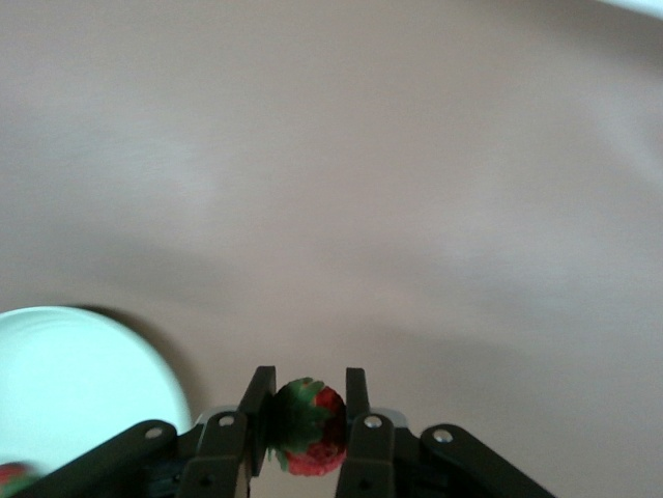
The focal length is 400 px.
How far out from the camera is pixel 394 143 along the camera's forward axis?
12.45 inches

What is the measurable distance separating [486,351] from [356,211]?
15.8 centimetres

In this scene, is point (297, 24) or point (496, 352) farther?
point (496, 352)

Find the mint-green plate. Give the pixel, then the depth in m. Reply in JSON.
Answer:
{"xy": [74, 384], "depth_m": 0.319}

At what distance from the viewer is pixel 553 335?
13.13 inches

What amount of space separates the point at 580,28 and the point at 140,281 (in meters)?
0.401

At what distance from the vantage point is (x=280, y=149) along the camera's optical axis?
0.314m

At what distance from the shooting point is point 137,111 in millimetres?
307

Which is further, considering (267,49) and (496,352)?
(496,352)

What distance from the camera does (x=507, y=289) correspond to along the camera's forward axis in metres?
0.329

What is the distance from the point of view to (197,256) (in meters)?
0.318

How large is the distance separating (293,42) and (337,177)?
0.357 feet

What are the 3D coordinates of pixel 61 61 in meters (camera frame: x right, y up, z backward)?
(-0.207, 0.145, -0.302)

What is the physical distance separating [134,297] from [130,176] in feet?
0.311

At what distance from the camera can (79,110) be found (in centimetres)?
30.6

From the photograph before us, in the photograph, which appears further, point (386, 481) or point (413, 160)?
point (413, 160)

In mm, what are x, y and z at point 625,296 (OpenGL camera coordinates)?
(243, -36, -333)

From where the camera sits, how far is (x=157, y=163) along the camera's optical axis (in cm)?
31.1

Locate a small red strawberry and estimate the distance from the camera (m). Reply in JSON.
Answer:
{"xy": [308, 435], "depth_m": 0.132}
